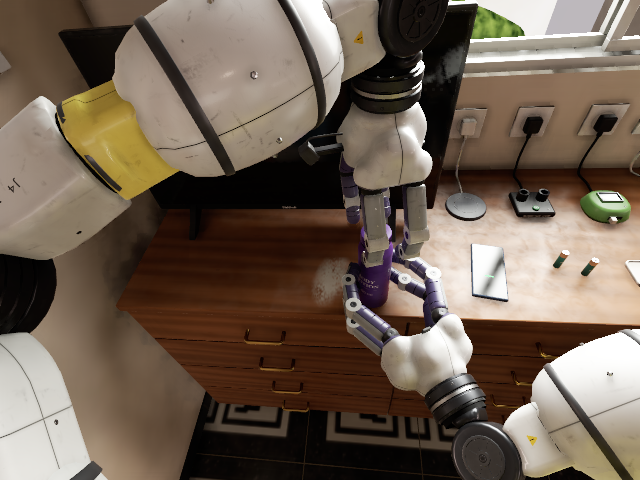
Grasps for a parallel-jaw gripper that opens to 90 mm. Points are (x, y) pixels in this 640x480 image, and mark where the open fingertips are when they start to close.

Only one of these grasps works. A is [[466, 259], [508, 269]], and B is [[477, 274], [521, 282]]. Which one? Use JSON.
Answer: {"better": "A", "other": "finger_hits_object"}

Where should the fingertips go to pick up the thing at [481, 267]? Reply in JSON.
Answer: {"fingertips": [[466, 267], [509, 274]]}

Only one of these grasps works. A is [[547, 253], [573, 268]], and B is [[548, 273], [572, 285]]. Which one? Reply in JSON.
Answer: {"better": "A", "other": "misses"}

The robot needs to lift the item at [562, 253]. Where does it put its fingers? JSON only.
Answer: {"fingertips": [[550, 255], [569, 266]]}

